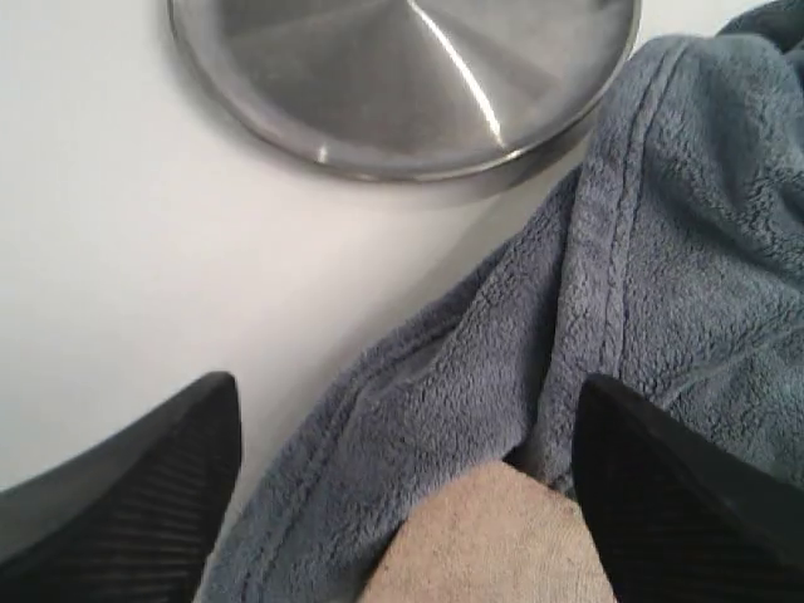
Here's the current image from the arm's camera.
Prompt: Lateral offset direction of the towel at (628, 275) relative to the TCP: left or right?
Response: Right

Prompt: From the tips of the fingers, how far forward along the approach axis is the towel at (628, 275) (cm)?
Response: 11.7 cm

